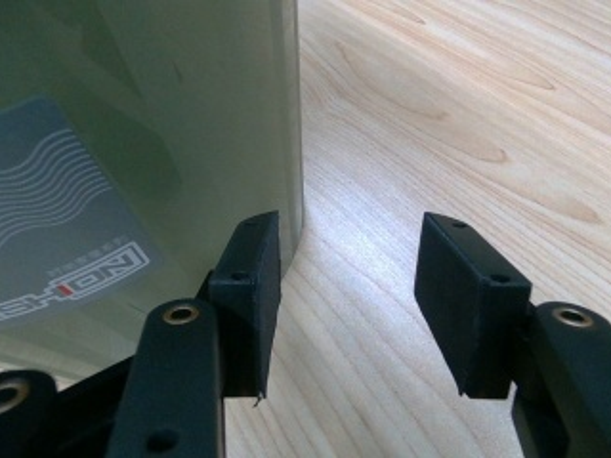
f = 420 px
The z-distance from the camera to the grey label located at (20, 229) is 7.5cm.
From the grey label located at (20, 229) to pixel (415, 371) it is 13.6cm.
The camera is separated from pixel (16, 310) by 9.3cm.
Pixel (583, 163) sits 20.3cm from the camera.
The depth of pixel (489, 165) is 20.9cm.
